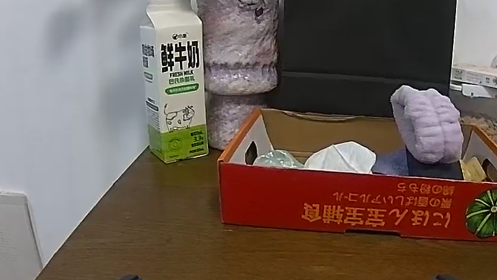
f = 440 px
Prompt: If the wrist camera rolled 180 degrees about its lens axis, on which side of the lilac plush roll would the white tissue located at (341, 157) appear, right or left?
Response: Right.

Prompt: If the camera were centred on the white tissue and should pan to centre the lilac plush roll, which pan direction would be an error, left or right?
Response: Left.

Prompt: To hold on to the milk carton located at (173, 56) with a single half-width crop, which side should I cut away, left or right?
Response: Right.

